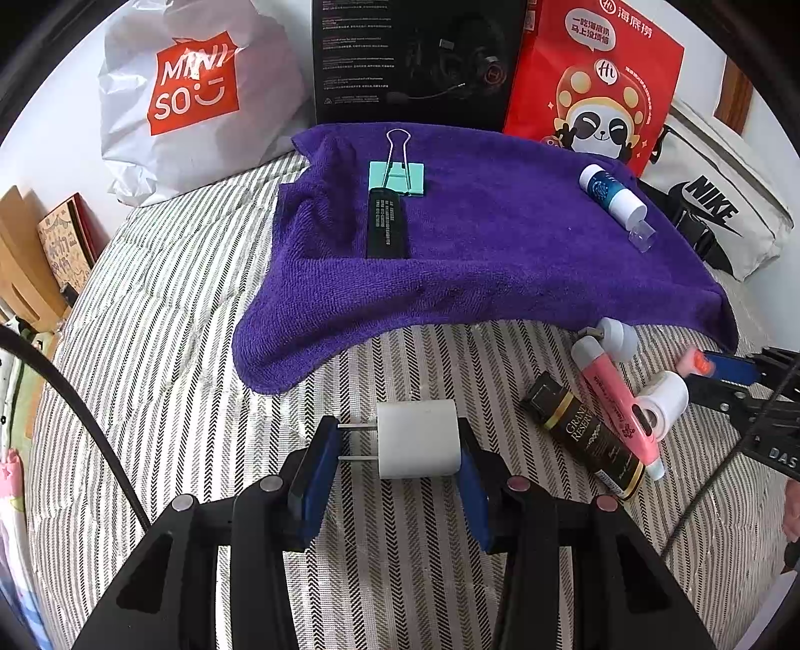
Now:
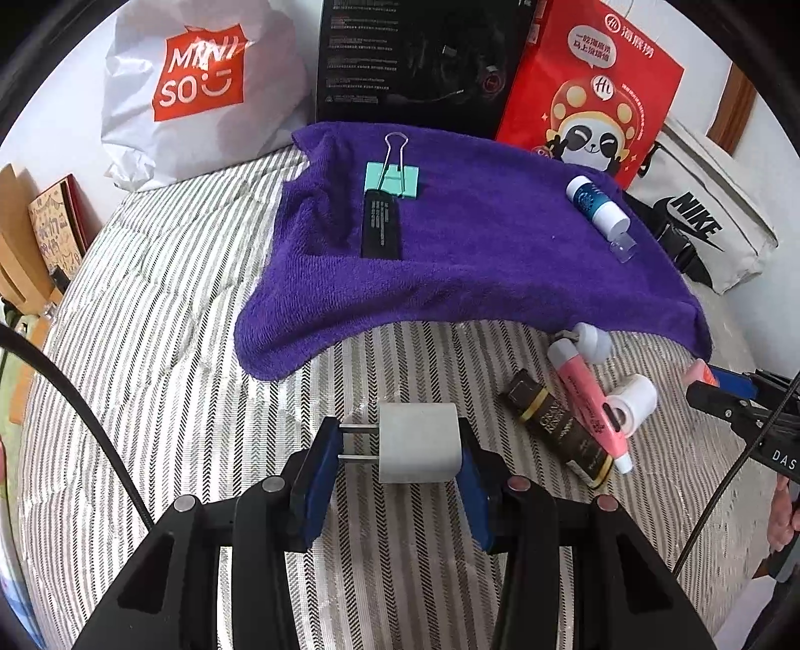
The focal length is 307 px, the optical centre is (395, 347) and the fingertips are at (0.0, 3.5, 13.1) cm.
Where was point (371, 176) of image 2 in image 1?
[375, 175]
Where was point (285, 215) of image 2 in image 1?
[283, 219]
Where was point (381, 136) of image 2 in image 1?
[383, 133]
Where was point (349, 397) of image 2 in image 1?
[356, 409]
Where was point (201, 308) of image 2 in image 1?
[202, 320]
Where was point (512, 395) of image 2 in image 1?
[535, 401]
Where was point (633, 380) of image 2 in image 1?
[663, 377]
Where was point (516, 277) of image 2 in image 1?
[530, 271]
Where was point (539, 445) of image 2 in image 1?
[565, 454]
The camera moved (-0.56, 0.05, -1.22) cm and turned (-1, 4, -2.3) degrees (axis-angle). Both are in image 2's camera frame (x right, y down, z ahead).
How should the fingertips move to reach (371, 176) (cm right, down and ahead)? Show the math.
In image 1: (375, 175)
Lens distortion: too large to triangulate
Depth ≈ 21.3 cm
Right of the camera ≈ -1.8 cm
Down from the camera ≈ -13.3 cm
From the fingertips = (right, down, depth) - fingertips = (-1.8, -13.3, 21.3) - (0.0, 3.5, 13.1) = (-1.8, -16.8, 8.2) cm
If I closed now, would that point be between the fingertips? no
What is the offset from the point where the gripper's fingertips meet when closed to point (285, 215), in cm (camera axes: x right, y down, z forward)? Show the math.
In image 1: (283, 219)
Lens distortion: noticeable, but triangulation still works here
Without the rotation = (283, 219) rotated by (1, -4, 2.3) degrees = (263, 204)
Disparity in x = 263 - 285 = -22 px
Pixels from centre = 263 - 395 = -132 px
Depth = (focal length * move right - pixels from centre * move ahead) / disparity = (307 * (-0.56) - (-132) * (-1.22)) / (-22) = (-171.92 - 161.04) / (-22) = -332.96 / (-22) = 15.1 cm
Right of the camera ≈ -6.0 cm
Down from the camera ≈ -7.3 cm
From the fingertips = (right, down, depth) - fingertips = (-6.0, -7.3, 15.1) - (0.0, 3.5, 13.1) = (-6.0, -10.8, 2.0) cm
If I closed now, would that point be between the fingertips? no
